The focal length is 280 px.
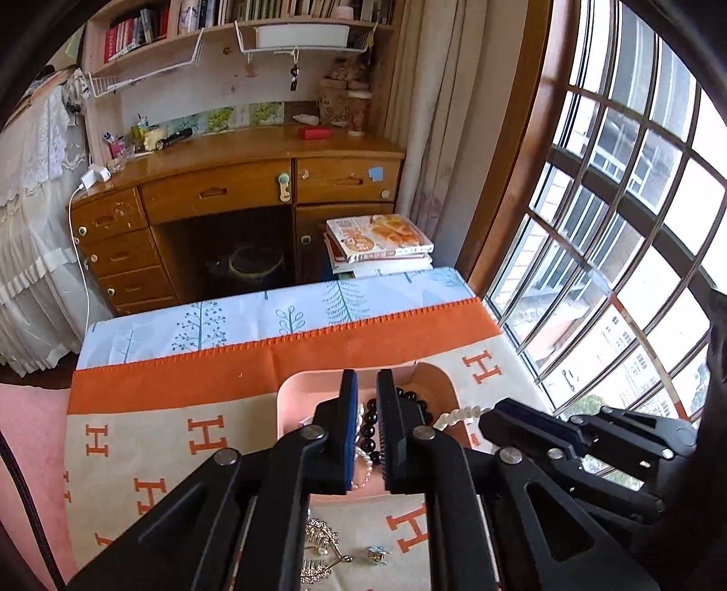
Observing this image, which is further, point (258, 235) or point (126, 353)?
point (258, 235)

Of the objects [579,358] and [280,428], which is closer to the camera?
[280,428]

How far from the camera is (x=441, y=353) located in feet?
1.155

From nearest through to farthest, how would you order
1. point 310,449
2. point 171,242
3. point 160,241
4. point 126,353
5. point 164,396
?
point 310,449 → point 164,396 → point 126,353 → point 160,241 → point 171,242

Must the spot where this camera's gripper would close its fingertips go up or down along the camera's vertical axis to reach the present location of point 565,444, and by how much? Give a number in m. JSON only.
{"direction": "down", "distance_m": 0.027}

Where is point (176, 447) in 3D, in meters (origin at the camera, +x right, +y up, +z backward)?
(-0.202, -0.151, -0.226)

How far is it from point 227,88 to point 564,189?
4.318 ft

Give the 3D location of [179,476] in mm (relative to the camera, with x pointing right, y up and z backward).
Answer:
(-190, -175, -206)

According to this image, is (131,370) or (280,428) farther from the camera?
(131,370)

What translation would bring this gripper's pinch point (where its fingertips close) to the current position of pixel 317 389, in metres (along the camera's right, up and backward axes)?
(-0.048, -0.053, -0.159)

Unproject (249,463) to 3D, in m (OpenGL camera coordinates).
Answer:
(-0.033, -0.046, -0.068)

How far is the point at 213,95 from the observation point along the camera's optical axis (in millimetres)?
806

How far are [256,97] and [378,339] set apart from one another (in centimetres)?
118.4

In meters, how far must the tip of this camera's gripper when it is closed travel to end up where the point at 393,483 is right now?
0.068

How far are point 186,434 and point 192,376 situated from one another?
74 mm

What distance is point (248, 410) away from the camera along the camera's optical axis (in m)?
0.273

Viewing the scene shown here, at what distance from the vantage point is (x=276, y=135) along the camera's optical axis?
825mm

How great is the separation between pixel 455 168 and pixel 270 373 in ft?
2.626

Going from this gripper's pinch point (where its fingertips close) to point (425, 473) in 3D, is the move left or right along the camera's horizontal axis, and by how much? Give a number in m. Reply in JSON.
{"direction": "right", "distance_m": 0.018}

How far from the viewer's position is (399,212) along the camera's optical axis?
2.993ft

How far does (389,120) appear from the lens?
811 millimetres

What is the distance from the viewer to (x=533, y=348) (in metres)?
0.758

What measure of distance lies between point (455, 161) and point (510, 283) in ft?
1.574

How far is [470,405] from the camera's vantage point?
0.303 m

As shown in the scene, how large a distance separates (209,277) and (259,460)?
1178 mm

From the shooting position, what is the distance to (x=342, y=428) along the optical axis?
0.273 feet

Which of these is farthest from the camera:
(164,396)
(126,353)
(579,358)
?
(579,358)
